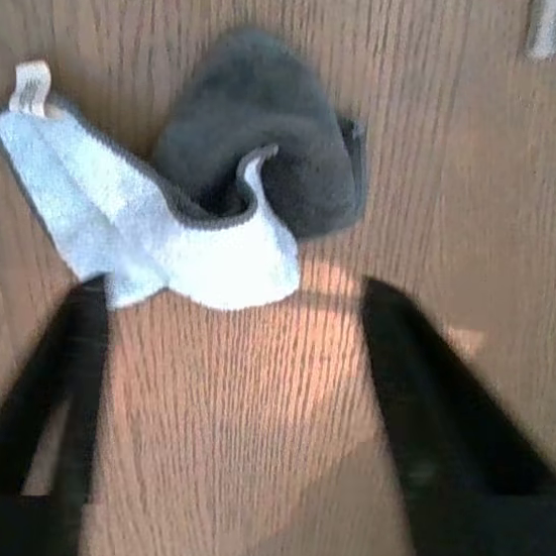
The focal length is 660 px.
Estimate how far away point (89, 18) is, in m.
0.316
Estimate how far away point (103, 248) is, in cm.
36.8
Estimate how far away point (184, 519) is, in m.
0.519
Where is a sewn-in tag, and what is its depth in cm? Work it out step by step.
Position in the image: (29, 97)
Edge pixels: (26, 113), (35, 61)
Apparent span = √((35 - 26)² + (113 - 61)²) = 53 px
Real span ≈ 2.5 cm
Depth = focal length × real span / apparent span = 660 × 2.5 / 53 = 31.1 cm
